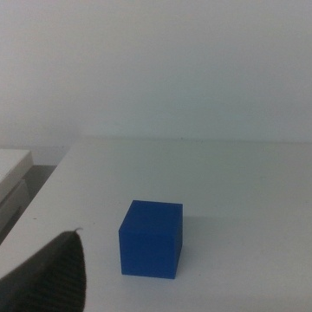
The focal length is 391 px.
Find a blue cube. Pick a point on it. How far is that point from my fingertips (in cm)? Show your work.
Where the fingertips would meet: at (207, 252), depth ≈ 11.9 cm
Blue cube: at (151, 238), depth ≈ 34.2 cm
Forward = object depth - fingertip depth = 34.2 - 11.9 = 22.3 cm
Right of the fingertips ≈ -4.2 cm
Down from the fingertips ≈ 4.2 cm
Straight-line distance = √(forward² + right² + down²) = √(22.3² + (-4.2)² + 4.2²) = 23.1 cm
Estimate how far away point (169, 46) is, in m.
0.58
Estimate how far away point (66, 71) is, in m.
0.61
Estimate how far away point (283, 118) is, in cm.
62.5
